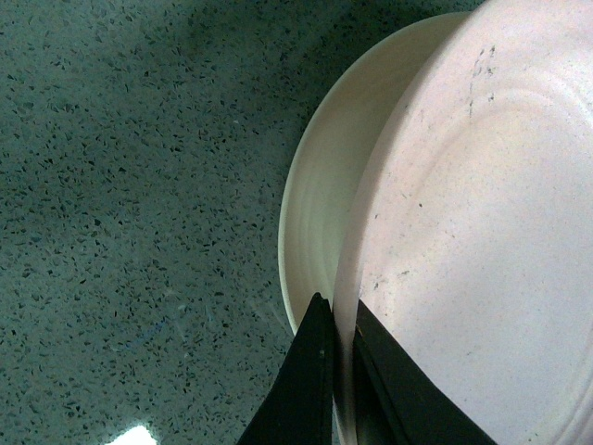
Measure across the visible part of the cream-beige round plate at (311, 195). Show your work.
True size ≈ 13.3 cm
Opposite edges: (281, 294), (408, 26)
Size in the image = √((408 - 281)² + (294 - 26)²) = 297 px
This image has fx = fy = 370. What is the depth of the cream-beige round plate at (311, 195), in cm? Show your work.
Depth = focal length × true size / size in the image = 370 × 13.3 / 297 = 16.6 cm
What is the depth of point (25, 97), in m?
0.154
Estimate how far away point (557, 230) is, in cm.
14.6
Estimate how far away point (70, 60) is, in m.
0.158
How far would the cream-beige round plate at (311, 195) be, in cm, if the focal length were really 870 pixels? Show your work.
Depth = focal length × true size / size in the image = 870 × 13.3 / 297 = 39.0 cm
